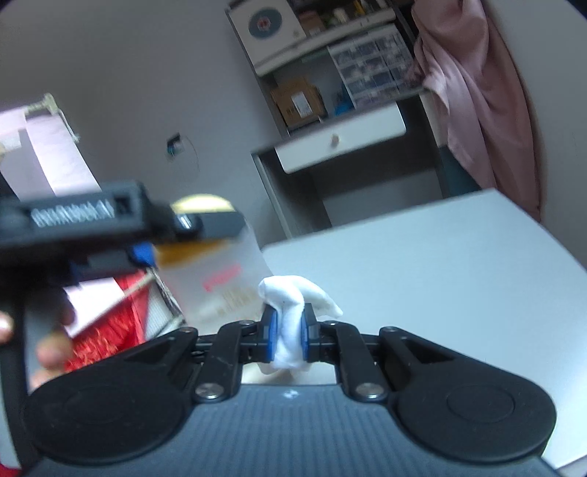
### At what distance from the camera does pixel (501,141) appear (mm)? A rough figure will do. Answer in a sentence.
Looking through the camera, pixel (501,141) is about 690 mm away.

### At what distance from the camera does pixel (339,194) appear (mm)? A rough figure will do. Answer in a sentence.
Looking through the camera, pixel (339,194) is about 1685 mm away.

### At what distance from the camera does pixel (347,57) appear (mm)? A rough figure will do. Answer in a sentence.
Looking through the camera, pixel (347,57) is about 1093 mm away.

